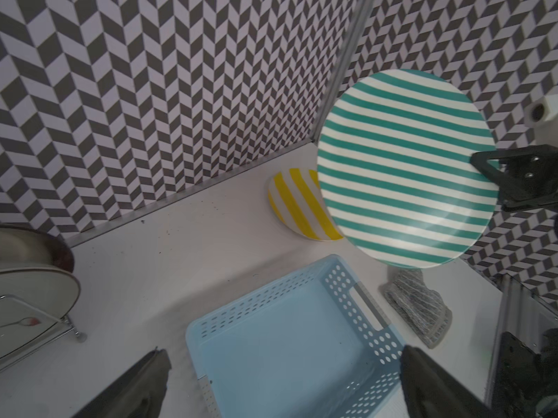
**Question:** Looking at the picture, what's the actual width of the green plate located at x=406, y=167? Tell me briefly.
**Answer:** Best guess: 21 cm.

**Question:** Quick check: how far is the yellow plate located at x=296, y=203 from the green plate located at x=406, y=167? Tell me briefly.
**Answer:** Roughly 34 cm in a straight line.

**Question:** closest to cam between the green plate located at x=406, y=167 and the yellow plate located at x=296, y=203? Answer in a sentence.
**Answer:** That's the green plate.

